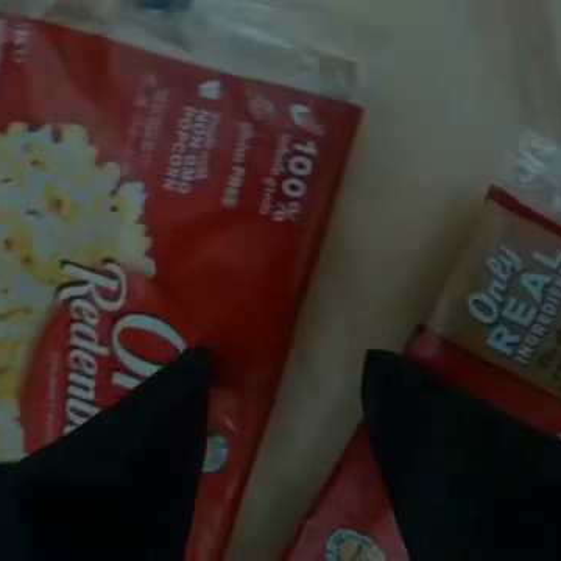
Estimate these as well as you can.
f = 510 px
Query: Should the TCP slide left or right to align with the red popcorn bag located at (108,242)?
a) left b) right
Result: a
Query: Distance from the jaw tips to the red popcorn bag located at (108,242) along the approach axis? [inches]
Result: 0.3 inches.
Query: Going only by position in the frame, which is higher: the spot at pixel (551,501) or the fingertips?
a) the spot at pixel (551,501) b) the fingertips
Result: b
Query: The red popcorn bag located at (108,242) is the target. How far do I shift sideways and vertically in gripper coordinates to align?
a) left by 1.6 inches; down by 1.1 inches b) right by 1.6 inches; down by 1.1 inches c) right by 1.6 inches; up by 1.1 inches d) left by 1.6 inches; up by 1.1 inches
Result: d
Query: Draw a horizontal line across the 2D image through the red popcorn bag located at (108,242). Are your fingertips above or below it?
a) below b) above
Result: a
